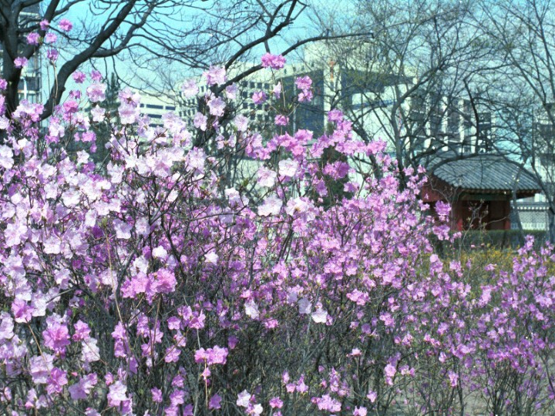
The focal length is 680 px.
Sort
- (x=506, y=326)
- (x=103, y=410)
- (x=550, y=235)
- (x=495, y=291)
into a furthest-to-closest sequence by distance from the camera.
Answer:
(x=550, y=235), (x=495, y=291), (x=506, y=326), (x=103, y=410)

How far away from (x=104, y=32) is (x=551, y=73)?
26.2 ft

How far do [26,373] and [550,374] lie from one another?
13.7 ft

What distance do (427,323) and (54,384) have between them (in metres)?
3.11

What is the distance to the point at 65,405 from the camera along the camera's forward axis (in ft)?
8.68

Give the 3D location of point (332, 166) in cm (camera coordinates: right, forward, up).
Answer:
(31, 386, 24)

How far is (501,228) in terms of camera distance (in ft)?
89.0

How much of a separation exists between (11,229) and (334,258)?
1.87 metres

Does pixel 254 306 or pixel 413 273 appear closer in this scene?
pixel 254 306

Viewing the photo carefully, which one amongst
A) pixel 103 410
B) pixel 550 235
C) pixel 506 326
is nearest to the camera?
pixel 103 410

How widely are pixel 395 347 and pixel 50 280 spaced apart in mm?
2508

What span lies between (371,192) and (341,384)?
129cm

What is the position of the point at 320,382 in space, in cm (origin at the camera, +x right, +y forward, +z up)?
(24, 387, -100)

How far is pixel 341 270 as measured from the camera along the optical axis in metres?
3.85

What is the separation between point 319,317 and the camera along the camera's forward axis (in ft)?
11.5

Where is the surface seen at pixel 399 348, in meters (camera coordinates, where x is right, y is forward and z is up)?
(0.83, 4.58, -0.95)

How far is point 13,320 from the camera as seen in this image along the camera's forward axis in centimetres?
278

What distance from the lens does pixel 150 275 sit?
2.66 m

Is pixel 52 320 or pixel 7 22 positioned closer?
pixel 52 320

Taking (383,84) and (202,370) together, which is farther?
(383,84)

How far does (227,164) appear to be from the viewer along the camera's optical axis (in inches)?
145

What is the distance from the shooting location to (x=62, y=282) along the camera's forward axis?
107 inches

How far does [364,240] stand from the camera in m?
4.35
